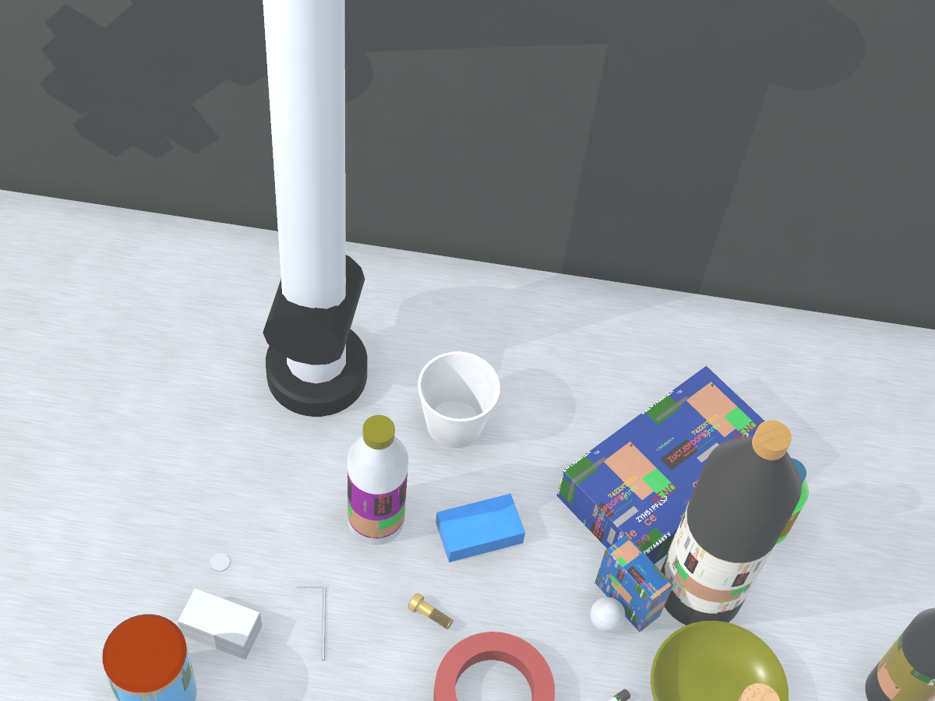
Where along the depth axis is the spot at pixel (635, 625), counting from the camera, in feet? Number only. Answer: 5
The block at (220, 623) is how far from the camera, in feet? Number only. Answer: 5
quick q: the box at (633, 582) under 8 ft from the cam? Answer: Yep
How far back from the lens is the hex key at (323, 614), in feet? Number only. Answer: 5
Estimate the distance between the camera and the ball at (608, 614). Use feet. Number only. Answer: 5
Tell me the distance from the viewpoint to the spot at pixel (666, 618). Use feet. Number only. Answer: 5
How far does the spot at pixel (441, 495) lie from the point of view of this shot, in feet? Number only. Answer: 5
